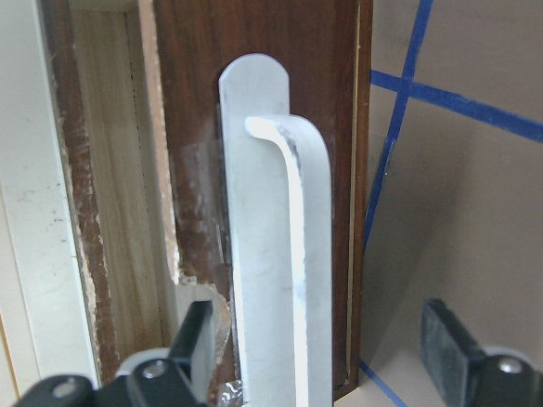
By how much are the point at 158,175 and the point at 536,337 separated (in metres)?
0.228

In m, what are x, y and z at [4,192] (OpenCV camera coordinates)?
(-0.124, -0.005, 0.205)

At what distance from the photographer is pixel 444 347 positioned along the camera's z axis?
0.419 feet

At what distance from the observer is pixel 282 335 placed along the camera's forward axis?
0.579 ft

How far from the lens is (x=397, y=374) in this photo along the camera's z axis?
1.118ft

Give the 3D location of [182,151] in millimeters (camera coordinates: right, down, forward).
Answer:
(-30, -17, 146)

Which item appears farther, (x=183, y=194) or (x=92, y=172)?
(x=92, y=172)

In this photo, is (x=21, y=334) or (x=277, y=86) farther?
(x=21, y=334)

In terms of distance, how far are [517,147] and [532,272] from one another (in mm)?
70

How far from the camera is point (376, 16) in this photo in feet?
0.960

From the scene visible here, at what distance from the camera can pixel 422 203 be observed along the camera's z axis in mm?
290

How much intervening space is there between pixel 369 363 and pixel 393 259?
103 mm

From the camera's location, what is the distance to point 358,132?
312 millimetres

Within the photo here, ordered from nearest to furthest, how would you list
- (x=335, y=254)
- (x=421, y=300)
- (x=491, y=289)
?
(x=491, y=289)
(x=421, y=300)
(x=335, y=254)

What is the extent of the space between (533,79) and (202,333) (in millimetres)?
205

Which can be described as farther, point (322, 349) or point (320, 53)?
point (320, 53)

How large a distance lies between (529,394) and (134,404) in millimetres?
82

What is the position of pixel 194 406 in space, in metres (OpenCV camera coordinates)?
(-0.014, 0.038, 0.081)

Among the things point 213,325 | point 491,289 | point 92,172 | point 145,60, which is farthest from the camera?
point 491,289

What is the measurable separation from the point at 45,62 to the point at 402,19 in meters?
0.209

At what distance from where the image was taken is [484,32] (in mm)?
235

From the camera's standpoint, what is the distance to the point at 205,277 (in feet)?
0.526

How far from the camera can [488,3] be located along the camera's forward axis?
23.0cm
